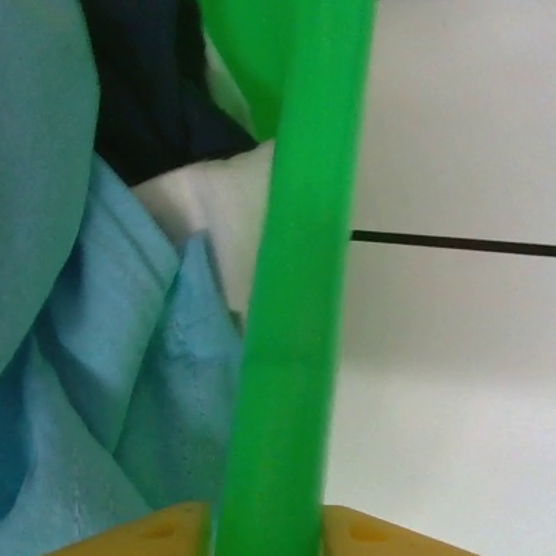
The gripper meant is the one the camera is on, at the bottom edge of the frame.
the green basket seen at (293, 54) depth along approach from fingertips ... 4.3 centimeters.
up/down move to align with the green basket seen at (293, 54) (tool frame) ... Up by 7.4 centimeters.
